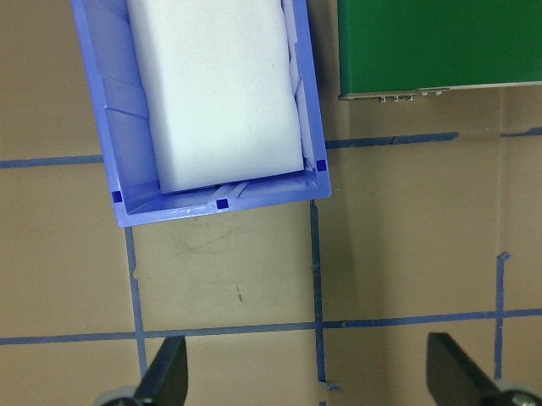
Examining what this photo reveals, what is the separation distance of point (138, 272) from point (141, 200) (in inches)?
6.20

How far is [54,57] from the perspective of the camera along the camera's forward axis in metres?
0.474

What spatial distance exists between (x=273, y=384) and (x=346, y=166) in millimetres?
312

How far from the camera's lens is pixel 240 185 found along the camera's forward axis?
0.446 metres

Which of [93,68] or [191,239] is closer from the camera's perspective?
[93,68]

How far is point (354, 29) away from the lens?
1.309ft

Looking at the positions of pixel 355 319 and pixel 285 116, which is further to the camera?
pixel 355 319

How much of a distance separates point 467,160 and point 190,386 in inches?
18.56

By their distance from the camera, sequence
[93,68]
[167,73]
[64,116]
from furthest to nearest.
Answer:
[64,116], [167,73], [93,68]

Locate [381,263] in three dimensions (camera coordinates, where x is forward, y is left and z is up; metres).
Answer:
(0.507, -0.139, -0.078)

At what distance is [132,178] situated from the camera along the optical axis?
385 mm

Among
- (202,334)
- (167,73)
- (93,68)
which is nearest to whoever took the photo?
(93,68)

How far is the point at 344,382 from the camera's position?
0.534m

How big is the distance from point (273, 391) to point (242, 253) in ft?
0.657

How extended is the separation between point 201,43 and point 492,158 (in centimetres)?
37.4

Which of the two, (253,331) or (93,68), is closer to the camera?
(93,68)

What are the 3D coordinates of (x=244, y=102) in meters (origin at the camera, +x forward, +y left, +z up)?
(0.442, 0.034, 0.114)

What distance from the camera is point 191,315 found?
523 millimetres

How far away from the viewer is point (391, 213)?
1.629 ft

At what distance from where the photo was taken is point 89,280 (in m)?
0.518

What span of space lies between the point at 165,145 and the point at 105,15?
0.140 m

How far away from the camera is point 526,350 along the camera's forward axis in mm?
522

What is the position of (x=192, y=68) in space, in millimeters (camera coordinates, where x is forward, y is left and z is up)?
(435, 91, 151)
